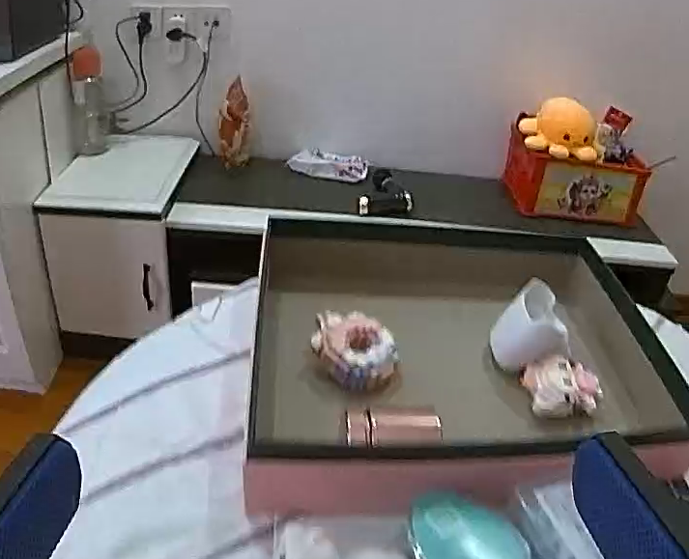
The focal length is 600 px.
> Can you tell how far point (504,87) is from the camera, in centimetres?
143.7 cm
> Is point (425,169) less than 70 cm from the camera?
No
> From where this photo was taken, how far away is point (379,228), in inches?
19.2 in
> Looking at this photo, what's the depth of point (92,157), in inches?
53.1 in
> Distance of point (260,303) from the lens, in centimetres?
38.3 cm
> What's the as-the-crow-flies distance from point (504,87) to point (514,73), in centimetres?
4.4 cm
